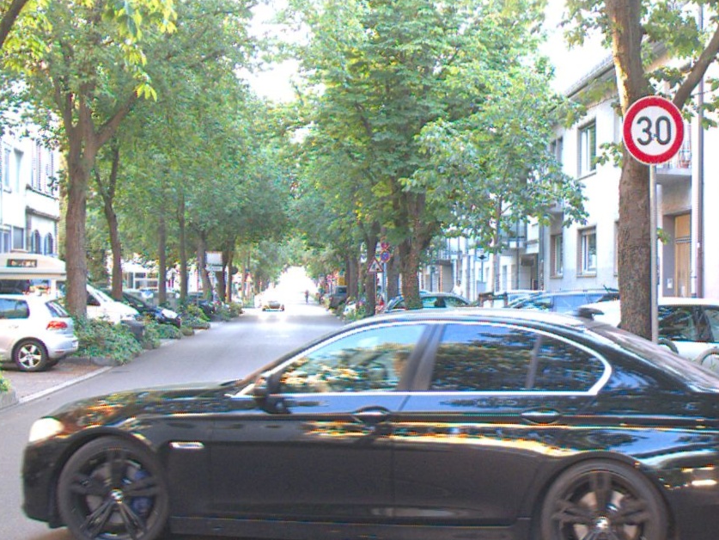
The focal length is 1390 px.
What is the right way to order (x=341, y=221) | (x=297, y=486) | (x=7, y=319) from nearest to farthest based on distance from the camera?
1. (x=297, y=486)
2. (x=7, y=319)
3. (x=341, y=221)

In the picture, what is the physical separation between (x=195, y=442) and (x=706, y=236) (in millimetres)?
24388

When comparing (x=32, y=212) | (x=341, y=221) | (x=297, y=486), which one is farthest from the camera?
(x=341, y=221)

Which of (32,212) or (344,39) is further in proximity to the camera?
(32,212)

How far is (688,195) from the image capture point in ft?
107

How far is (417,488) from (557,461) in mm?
836

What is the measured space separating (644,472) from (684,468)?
0.72 ft

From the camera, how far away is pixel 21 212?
182 feet

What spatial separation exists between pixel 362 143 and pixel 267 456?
34942 mm

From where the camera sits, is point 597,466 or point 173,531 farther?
point 173,531

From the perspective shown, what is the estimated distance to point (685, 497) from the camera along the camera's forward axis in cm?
729

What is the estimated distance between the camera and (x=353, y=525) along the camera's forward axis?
804 centimetres

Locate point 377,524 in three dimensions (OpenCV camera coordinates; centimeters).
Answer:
(11, 138, 789)

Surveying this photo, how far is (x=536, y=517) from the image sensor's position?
7.52m

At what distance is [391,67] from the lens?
35.6 m

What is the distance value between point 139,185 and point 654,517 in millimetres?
35095

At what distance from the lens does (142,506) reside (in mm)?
8424

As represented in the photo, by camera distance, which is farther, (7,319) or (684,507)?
(7,319)

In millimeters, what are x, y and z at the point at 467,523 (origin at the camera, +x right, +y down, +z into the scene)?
(602, 1344, 7688)

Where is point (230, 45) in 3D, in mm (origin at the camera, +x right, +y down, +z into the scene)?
(-3155, -5295, 34877)

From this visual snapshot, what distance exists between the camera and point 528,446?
750cm

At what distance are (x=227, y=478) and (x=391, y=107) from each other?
2913 cm

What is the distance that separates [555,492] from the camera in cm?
761
